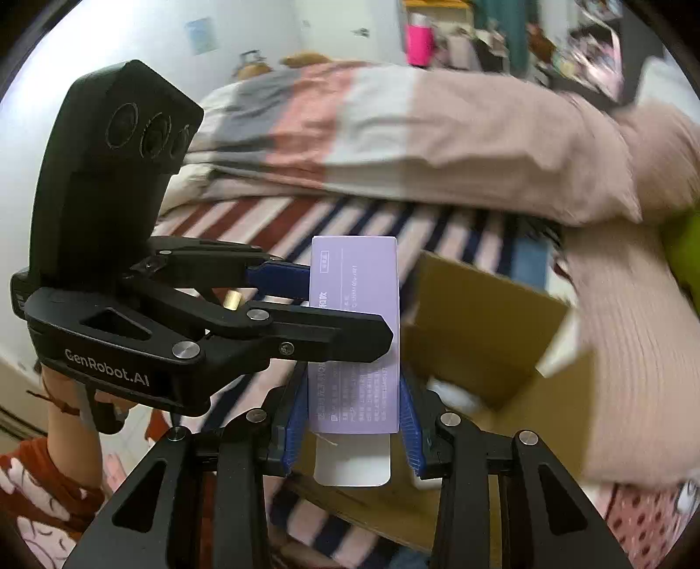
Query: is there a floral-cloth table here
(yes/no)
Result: No
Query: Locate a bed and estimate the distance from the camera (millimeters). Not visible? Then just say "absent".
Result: (393, 227), 479 mm
